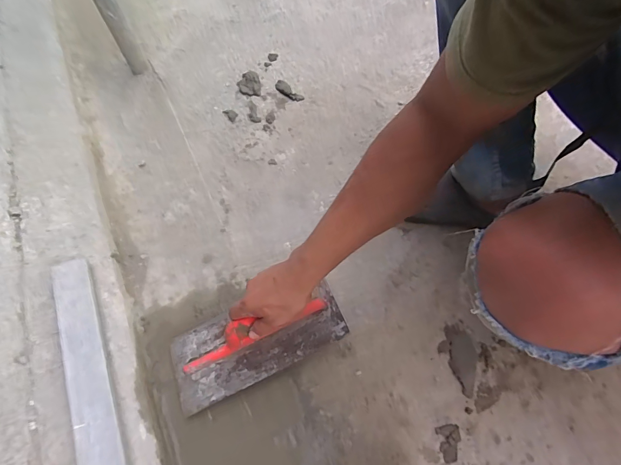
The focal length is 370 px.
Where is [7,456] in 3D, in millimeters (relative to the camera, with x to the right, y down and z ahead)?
(-381, 281, 468)

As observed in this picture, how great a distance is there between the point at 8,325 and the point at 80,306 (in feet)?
0.35

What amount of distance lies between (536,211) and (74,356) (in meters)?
0.58

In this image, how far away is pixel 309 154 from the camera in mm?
787

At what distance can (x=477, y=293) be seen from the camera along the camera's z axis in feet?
1.04

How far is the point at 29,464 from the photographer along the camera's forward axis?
46.3 centimetres

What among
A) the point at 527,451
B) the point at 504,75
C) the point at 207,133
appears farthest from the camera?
the point at 207,133

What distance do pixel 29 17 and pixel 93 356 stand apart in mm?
1033

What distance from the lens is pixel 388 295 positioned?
62.3 cm

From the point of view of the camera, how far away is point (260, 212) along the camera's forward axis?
726mm

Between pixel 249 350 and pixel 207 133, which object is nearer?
pixel 249 350

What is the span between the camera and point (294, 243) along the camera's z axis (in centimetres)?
68.0

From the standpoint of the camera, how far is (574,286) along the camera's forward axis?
0.26 m

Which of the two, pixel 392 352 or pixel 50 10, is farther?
pixel 50 10

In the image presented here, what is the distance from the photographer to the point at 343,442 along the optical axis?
0.53 m

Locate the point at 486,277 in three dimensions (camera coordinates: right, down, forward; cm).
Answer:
(14.3, 3.7, 30.2)

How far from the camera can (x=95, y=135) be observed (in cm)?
86.8

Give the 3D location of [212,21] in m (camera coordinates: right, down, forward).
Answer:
(-0.270, -0.580, 1.024)

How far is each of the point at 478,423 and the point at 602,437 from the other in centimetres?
16.0

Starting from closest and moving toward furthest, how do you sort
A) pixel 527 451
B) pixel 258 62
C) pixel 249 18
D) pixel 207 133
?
pixel 527 451 < pixel 207 133 < pixel 258 62 < pixel 249 18

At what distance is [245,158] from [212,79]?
26.6cm

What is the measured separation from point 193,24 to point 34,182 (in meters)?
0.60

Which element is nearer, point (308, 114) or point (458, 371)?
point (458, 371)
